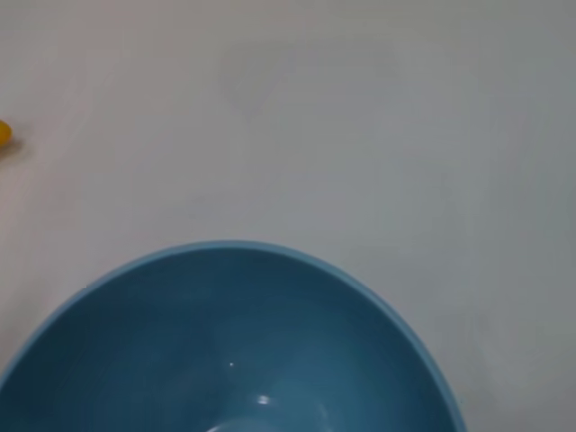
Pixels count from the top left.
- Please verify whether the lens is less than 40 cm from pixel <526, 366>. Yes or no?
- Yes.
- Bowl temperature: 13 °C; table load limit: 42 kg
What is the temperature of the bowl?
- 13 °C
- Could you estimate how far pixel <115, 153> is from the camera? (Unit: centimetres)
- Estimated at 29.3 cm.
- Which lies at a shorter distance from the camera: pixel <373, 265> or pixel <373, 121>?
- Pixel <373, 265> is in front.
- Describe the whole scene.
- A blue bowl with a smooth, slightly shiny inside sits on a plain pale surface, cut off by the bottom of the picture. At the left edge, a small part of a rounded yellow-orange object is visible. The rest of the surface looks bare.
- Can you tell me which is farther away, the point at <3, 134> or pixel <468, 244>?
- The point at <3, 134>.
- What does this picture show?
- It shows a blue bowl on a pale surface, with a bit of a yellow-orange object at the left edge.
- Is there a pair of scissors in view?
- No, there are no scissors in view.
